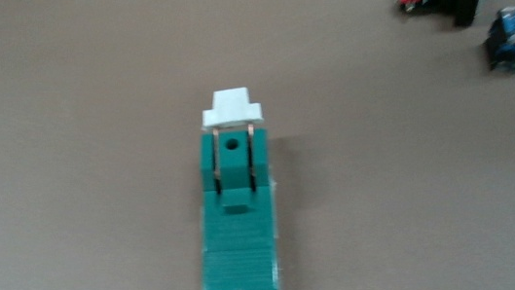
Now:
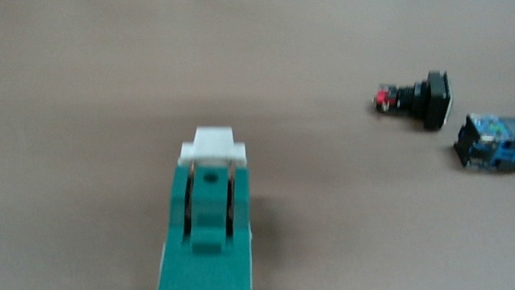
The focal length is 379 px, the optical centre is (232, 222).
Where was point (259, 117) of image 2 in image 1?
[276, 43]
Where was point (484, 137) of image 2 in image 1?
[513, 37]
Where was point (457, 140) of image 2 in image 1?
[487, 37]
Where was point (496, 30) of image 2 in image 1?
out of view
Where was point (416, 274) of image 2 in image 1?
[425, 199]
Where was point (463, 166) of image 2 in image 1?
[490, 71]
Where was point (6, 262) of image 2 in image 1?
[84, 228]
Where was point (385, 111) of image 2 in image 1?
[409, 11]
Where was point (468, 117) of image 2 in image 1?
[500, 12]
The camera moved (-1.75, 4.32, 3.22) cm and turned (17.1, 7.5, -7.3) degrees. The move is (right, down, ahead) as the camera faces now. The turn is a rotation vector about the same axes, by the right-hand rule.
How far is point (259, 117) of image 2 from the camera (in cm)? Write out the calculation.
In image 1: (276, 43)
Lens distortion: small
With the camera's turn undone = (276, 43) rotated by (-17.1, -7.5, 7.3) degrees = (238, 172)
Parallax in y = 172 − 117 = 55 px
Pixels from centre = 172 − 222 = -50 px
Depth = (focal length × move down − pixels from centre × move ahead) ÷ parallax = (379 × 4.32 − (-50) × 3.22) ÷ 55 = (1637.28 − (-161)) ÷ 55 = 1798.28 ÷ 55 = 32.7 cm
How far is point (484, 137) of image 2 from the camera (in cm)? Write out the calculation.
In image 1: (513, 37)
Lens distortion: small
With the camera's turn undone = (513, 37) rotated by (-17.1, -7.5, 7.3) degrees = (436, 199)
Parallax in y = 199 − 137 = 62 px
Pixels from centre = 199 − 222 = -23 px
Depth = (focal length × move down − pixels from centre × move ahead) ÷ parallax = (379 × 4.32 − (-23) × 3.22) ÷ 62 = (1637.28 − (-74.06)) ÷ 62 = 1711.34 ÷ 62 = 27.6 cm
